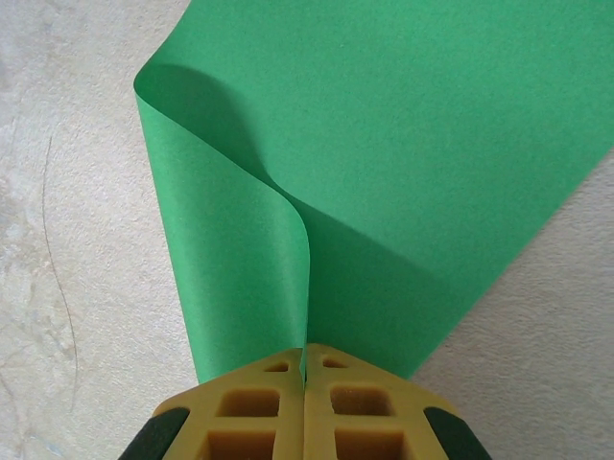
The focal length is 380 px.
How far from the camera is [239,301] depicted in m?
0.098

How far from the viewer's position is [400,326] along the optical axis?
8.5cm

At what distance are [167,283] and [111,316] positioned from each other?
1.07 inches

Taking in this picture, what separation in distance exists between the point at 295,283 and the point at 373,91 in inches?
1.87

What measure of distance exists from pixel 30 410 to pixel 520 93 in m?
0.188

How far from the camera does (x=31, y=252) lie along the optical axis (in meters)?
0.134

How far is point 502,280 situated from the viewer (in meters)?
0.077

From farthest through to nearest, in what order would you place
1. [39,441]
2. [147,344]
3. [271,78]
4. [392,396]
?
[39,441], [147,344], [271,78], [392,396]

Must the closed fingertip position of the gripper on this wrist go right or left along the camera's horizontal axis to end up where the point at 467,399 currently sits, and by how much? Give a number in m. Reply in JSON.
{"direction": "right", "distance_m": 0.035}

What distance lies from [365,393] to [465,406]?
2.7cm

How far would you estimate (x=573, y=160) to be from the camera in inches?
2.75

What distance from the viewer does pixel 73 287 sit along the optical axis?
5.00 inches

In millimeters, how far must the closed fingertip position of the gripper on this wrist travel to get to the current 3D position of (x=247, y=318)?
19

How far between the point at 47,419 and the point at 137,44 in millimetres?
136

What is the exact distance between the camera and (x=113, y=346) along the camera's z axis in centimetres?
12.2

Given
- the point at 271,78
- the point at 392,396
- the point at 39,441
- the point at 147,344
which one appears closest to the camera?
the point at 392,396

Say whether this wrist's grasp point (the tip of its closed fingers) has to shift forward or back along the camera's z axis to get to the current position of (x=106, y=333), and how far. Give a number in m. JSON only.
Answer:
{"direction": "forward", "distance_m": 0.029}

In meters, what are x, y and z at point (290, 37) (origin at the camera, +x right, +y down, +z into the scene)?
(-0.003, -0.044, 0.088)

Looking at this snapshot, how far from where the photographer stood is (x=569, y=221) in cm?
7.2

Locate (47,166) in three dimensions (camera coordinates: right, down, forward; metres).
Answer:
(-0.087, -0.021, 0.127)

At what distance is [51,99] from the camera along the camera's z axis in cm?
12.3

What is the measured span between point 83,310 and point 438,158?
0.120 m

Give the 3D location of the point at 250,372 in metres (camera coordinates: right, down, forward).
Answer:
(-0.011, 0.030, 0.077)

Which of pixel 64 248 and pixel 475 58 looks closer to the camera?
pixel 475 58

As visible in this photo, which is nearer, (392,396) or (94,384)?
(392,396)

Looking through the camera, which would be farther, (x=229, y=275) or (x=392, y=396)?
(x=229, y=275)

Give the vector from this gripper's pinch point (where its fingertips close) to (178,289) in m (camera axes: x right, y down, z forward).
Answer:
(-0.037, -0.016, 0.015)
